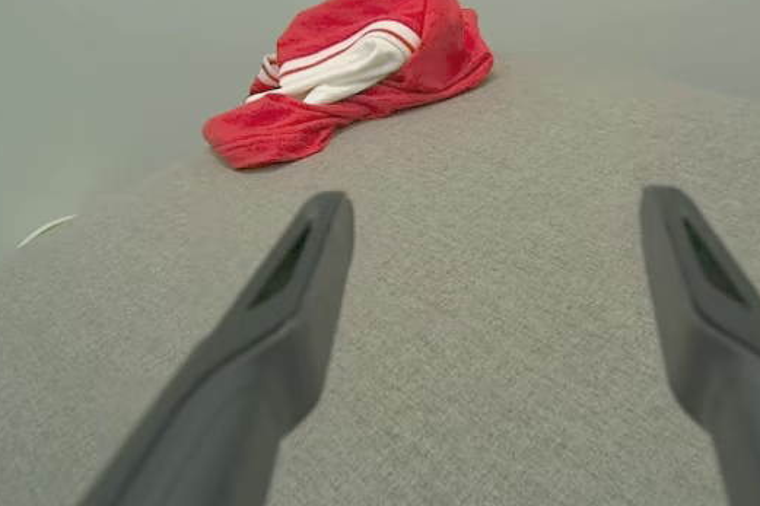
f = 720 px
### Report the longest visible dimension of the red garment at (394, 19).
Approximately 7.7 inches

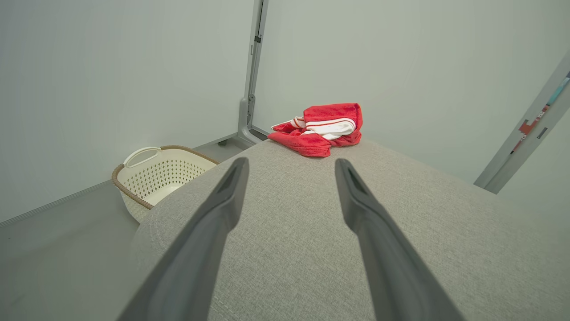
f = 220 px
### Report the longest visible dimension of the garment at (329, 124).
Approximately 7.9 inches

